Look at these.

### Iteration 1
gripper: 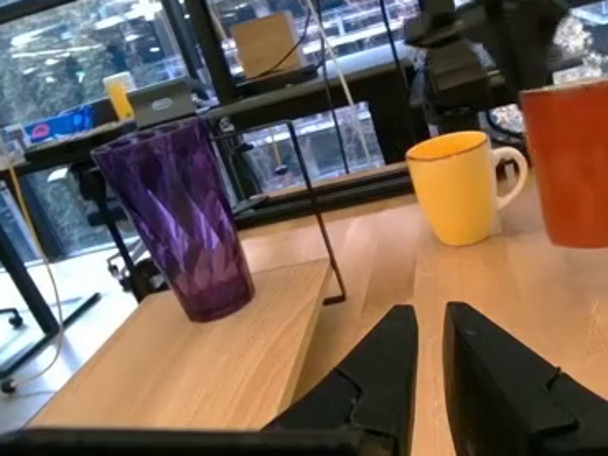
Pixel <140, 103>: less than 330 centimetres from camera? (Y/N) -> Y

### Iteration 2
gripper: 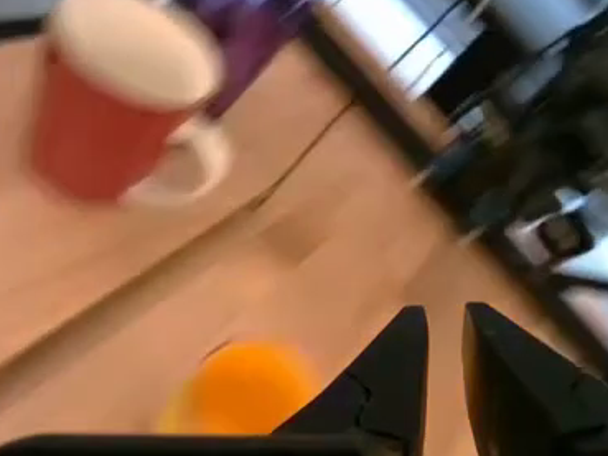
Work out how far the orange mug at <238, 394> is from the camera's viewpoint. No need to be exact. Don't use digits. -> thirty-seven centimetres
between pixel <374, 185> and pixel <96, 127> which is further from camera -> pixel <374, 185>
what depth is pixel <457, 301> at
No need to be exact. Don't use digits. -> sixty-two centimetres

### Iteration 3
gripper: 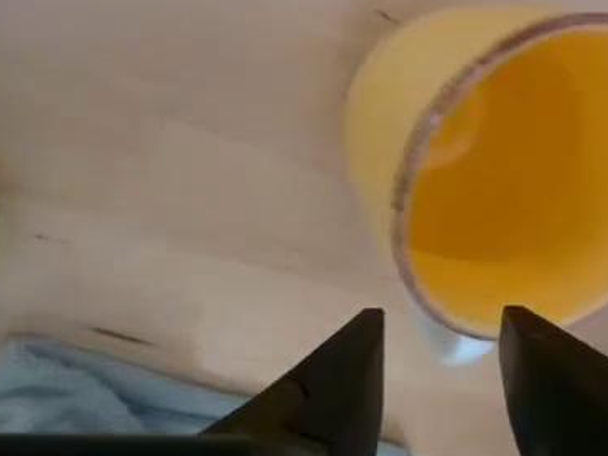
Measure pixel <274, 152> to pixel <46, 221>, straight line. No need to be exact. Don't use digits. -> eight centimetres
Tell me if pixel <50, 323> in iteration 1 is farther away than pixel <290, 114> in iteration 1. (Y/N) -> Y
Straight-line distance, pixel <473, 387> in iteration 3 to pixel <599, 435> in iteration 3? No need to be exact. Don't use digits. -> twenty-five centimetres

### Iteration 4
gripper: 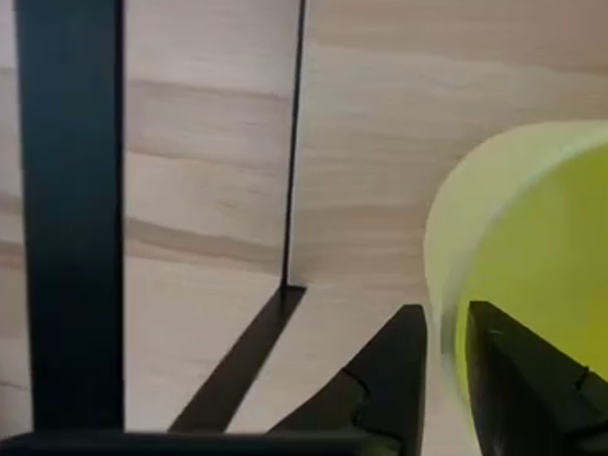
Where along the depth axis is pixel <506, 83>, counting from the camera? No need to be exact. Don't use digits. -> seventeen centimetres
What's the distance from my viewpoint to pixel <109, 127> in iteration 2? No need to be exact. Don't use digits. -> thirty-one centimetres
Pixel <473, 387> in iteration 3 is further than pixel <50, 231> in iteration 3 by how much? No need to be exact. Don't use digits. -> nine centimetres

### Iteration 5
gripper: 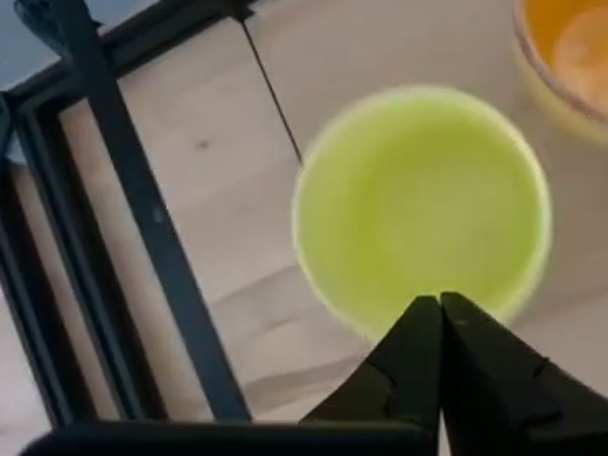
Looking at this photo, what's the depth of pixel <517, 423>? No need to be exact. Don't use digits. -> six centimetres
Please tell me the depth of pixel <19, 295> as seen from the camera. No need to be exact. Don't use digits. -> thirty-eight centimetres
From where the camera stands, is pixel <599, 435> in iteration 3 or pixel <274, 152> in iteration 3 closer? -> pixel <599, 435> in iteration 3
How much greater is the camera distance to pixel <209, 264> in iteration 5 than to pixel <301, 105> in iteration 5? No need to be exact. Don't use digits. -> five centimetres
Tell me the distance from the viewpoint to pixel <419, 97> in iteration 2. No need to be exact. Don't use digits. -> seventy-nine centimetres
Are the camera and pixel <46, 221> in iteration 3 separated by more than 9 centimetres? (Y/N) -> Y
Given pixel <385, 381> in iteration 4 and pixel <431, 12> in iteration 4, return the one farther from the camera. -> pixel <431, 12> in iteration 4
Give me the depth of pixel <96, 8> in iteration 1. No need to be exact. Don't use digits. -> three hundred seven centimetres
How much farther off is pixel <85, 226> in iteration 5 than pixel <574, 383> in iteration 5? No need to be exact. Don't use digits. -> thirty-one centimetres
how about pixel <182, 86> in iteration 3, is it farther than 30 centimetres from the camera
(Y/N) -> N
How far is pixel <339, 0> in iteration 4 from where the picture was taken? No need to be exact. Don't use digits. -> seventeen centimetres
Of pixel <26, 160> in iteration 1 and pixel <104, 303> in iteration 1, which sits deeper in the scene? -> pixel <104, 303> in iteration 1
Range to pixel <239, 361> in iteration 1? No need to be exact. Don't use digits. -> thirty-eight centimetres
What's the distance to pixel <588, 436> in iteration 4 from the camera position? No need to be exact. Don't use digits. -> five centimetres
